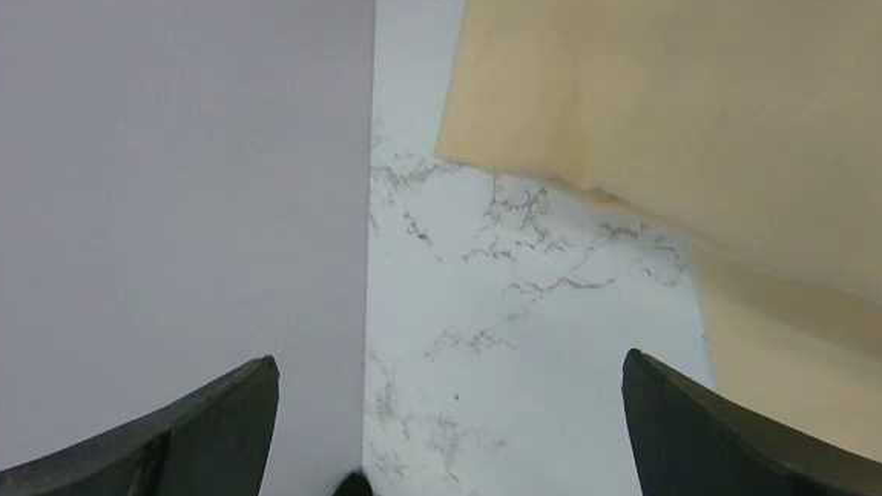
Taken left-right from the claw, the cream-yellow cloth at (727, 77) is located 7.6 cm to the right.
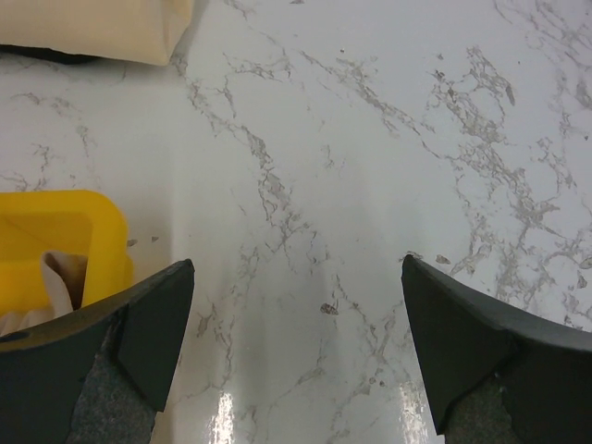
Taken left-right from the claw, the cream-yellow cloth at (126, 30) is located 10.4 cm to the left.
